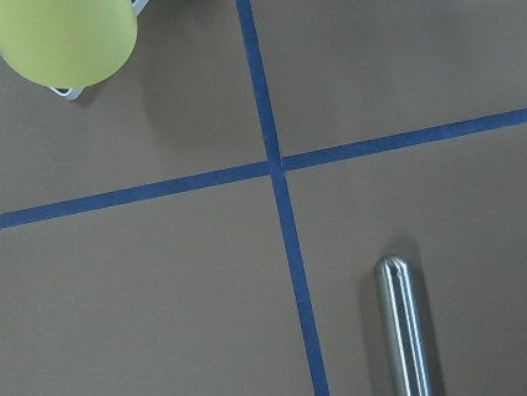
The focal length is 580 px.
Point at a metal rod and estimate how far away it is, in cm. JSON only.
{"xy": [394, 280], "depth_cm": 37.6}
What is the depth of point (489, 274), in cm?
39.3
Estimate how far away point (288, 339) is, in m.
0.389
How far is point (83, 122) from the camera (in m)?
0.395
